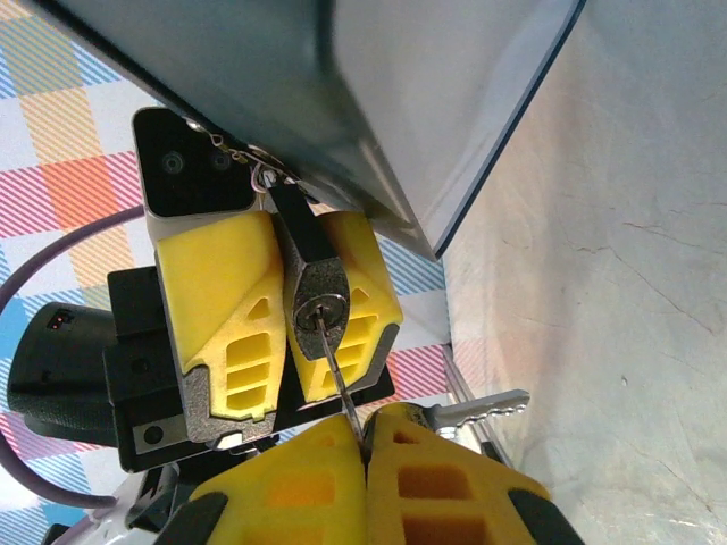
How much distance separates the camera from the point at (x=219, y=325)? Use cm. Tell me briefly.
Looks like 9.5 cm.
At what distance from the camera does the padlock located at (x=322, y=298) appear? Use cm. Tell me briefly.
Roughly 9.4 cm.
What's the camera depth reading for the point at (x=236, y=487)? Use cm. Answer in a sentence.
The point at (x=236, y=487) sits about 6.5 cm away.
